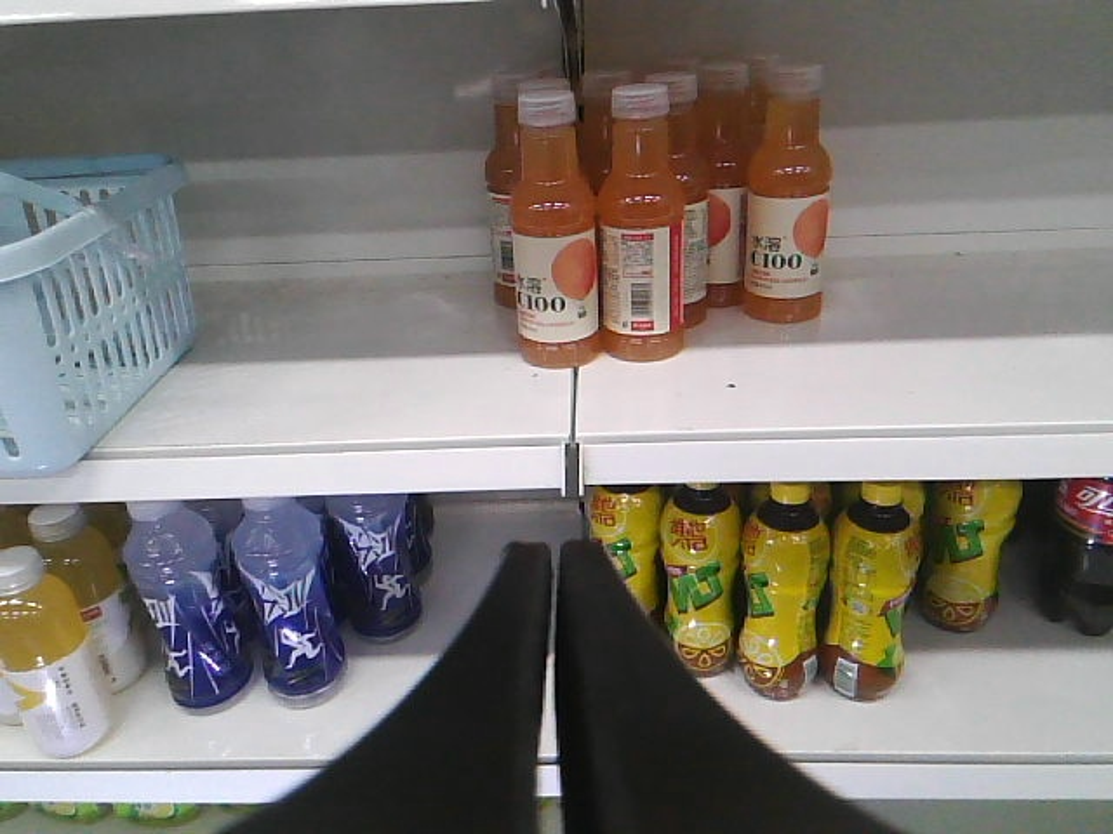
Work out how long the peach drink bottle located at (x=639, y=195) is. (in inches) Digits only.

7.8

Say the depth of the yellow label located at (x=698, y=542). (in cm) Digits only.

69.5

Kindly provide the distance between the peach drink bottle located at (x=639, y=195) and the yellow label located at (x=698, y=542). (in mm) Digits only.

282

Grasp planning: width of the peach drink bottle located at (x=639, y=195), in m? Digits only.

0.058

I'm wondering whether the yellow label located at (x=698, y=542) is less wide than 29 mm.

No.

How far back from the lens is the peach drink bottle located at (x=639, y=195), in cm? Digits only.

60.5

